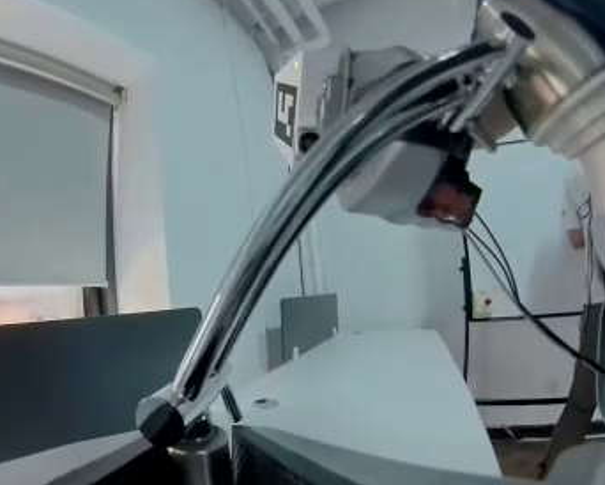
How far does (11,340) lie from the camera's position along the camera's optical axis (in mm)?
196

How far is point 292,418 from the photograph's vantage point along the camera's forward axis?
20.92 inches

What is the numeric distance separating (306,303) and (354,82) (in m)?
1.061

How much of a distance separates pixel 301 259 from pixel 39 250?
1.321 meters

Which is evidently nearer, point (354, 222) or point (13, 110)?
point (13, 110)

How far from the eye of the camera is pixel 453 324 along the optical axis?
152.2 cm

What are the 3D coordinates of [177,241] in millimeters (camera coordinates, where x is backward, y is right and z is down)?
(-645, -318, -11)

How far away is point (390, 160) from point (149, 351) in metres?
0.493

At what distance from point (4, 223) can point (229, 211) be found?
2.264 ft

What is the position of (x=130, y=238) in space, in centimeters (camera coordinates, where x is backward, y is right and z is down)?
(-64.4, -47.0, -3.0)

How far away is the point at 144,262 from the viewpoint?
613 millimetres

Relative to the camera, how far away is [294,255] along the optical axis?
1.528 m

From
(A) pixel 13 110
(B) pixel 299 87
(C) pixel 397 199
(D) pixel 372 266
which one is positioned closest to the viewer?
(C) pixel 397 199

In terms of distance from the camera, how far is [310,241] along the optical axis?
163.5 cm

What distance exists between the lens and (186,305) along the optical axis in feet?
2.047

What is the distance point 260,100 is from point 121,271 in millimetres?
1300

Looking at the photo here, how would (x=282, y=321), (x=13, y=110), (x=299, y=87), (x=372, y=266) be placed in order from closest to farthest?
1. (x=299, y=87)
2. (x=13, y=110)
3. (x=282, y=321)
4. (x=372, y=266)

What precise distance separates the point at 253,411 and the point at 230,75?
4.650 ft

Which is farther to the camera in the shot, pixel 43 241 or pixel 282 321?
pixel 282 321

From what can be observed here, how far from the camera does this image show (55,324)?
264mm

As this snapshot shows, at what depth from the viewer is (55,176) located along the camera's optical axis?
0.517 metres

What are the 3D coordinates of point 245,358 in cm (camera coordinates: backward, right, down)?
(-85.5, -18.4, 40.0)

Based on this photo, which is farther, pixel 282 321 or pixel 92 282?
pixel 282 321
